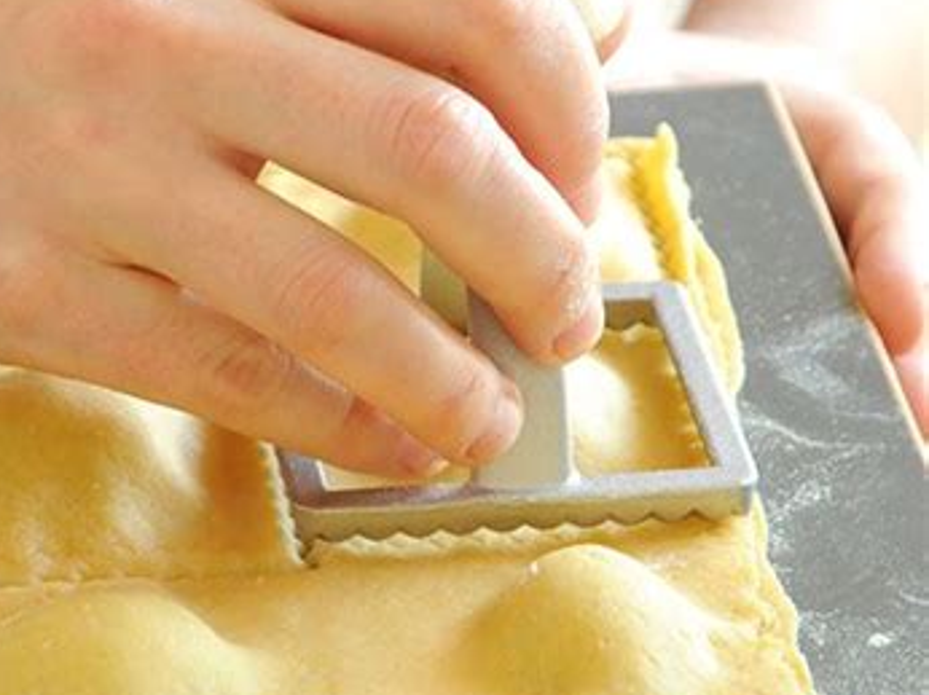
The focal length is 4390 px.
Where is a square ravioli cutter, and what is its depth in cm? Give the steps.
Location: (546, 441)
Endpoints: (288, 500), (728, 398)
Span in the image = √((728 - 288)² + (500 - 398)²) = 452 px
Real span ≈ 6.5 cm
Depth = focal length × real span / span in the image = 4390 × 6.5 / 452 = 63.1 cm
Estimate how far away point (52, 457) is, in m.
0.636
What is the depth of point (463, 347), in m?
0.613
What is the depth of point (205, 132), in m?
0.609
